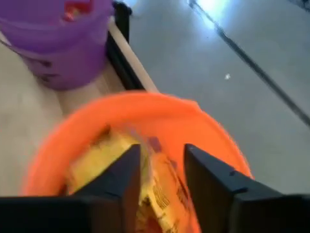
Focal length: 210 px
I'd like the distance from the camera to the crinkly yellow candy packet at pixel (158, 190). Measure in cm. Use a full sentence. The crinkly yellow candy packet at pixel (158, 190) sits 15.4 cm from the camera.
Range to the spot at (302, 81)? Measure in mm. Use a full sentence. The range from the camera to the spot at (302, 81) is 1686 mm.
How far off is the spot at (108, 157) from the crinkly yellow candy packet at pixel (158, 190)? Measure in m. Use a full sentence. Taking depth into account, the crinkly yellow candy packet at pixel (158, 190) and the spot at (108, 157) are 0.051 m apart.
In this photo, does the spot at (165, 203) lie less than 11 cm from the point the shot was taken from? No
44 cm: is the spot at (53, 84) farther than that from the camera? No
